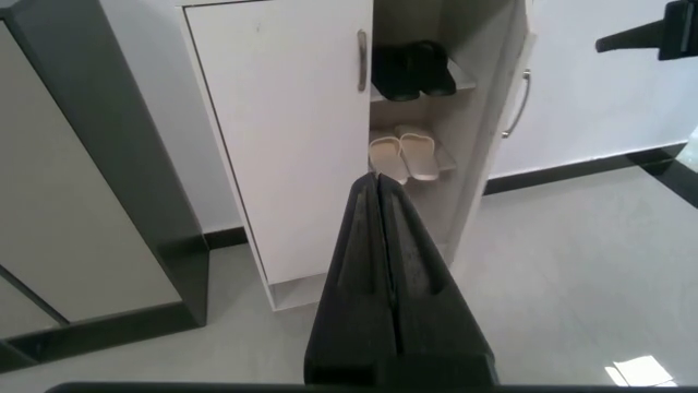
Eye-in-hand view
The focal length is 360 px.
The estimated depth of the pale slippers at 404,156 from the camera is 978 mm.
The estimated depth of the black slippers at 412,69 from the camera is 795 mm.
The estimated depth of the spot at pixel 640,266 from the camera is 1213 mm.
